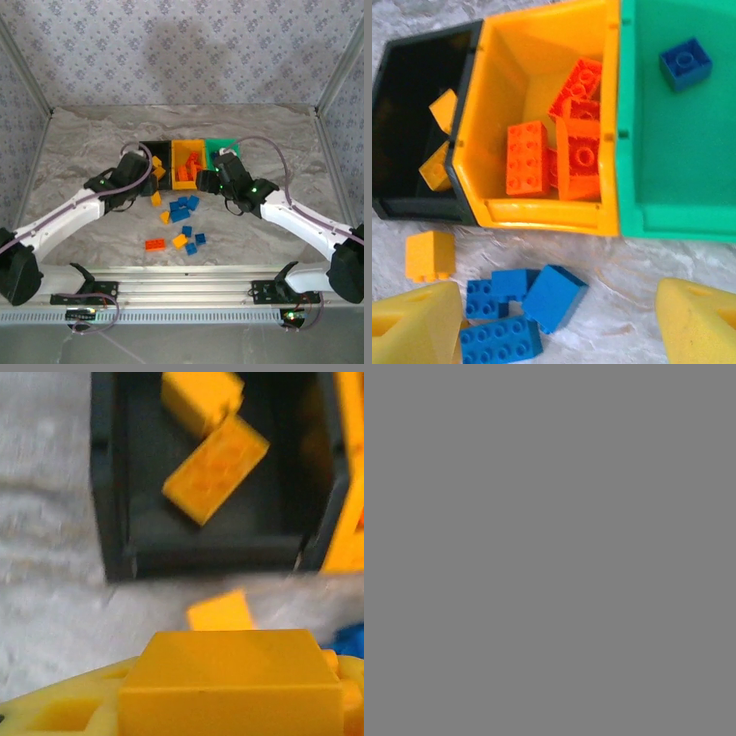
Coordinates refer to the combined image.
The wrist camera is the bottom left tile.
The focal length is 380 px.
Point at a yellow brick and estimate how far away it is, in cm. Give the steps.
Location: (231, 704)
Endpoints: (119, 698), (342, 698)
Size in the image = 342 − 119 = 223 px
Actual size ≈ 3.5 cm
Distance = focal length × actual size ÷ size in the image = 380 × 3.5 ÷ 223 = 6.0 cm
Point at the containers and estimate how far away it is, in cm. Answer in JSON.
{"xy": [204, 557], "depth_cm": 20.1}
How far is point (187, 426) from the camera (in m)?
0.248
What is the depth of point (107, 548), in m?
0.180
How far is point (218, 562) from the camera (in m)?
0.206
